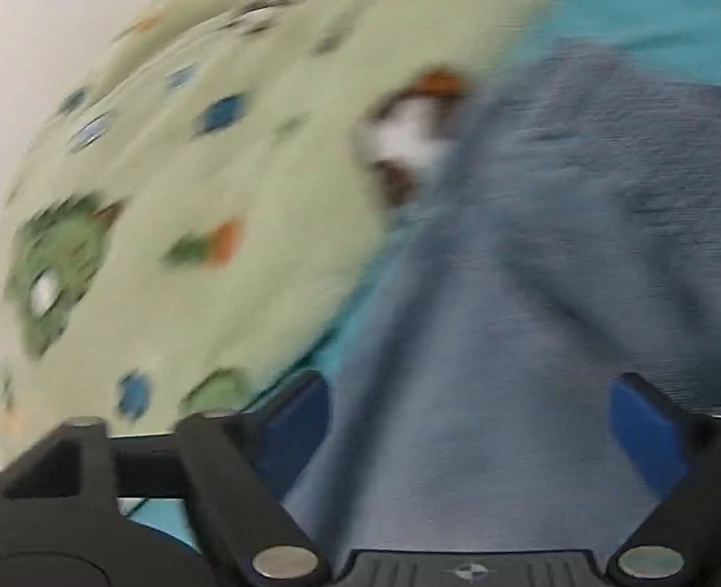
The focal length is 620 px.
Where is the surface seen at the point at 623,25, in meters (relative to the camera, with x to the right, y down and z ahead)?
(0.154, -0.161, 0.324)

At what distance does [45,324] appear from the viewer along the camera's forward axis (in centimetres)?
60.8

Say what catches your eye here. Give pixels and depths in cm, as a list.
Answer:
- jeans [555, 255]: 21.6 cm
- blanket [205, 205]: 54.0 cm

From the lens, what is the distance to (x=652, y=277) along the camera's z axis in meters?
0.183

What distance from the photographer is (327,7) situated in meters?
0.602

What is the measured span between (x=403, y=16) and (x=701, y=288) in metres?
0.339

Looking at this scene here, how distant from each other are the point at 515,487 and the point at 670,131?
0.139 metres

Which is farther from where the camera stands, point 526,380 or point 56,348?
point 56,348

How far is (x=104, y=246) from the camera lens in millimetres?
588

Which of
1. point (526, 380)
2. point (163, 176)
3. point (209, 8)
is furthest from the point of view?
point (209, 8)

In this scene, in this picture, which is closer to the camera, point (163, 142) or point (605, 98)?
point (605, 98)

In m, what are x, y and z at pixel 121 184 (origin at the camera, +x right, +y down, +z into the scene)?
(-0.252, -0.106, 0.609)

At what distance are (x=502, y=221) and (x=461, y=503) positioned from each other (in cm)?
11.5

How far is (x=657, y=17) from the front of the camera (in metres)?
0.304

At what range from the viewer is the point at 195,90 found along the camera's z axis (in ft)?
2.090

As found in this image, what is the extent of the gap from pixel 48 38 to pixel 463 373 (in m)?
1.029

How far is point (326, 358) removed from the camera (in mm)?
457

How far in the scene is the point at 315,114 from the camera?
0.468m
